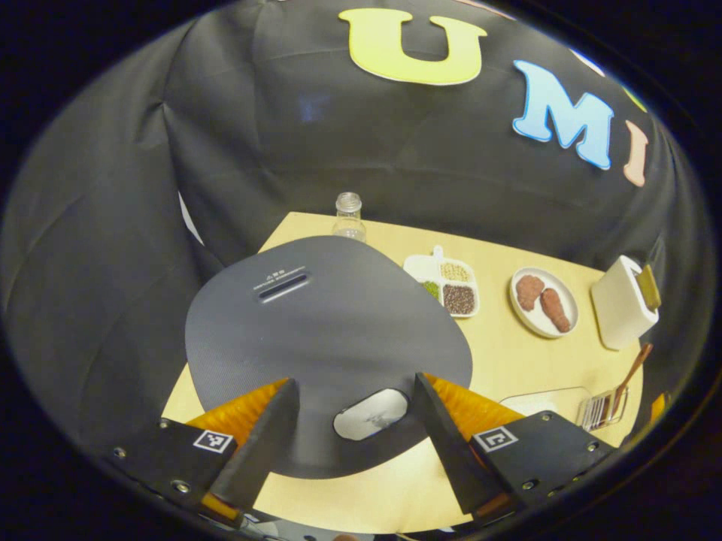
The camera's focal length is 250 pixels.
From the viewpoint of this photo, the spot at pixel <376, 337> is 21.1cm away.
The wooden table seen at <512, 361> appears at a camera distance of 39.7cm.
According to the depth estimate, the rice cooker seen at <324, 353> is 19.7cm from the camera.
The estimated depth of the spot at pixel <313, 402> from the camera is 16.4cm.
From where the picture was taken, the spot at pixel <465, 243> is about 68.5cm away.
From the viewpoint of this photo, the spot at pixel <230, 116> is 49.3cm away.
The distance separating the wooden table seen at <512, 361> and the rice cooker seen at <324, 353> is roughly 42.4cm.
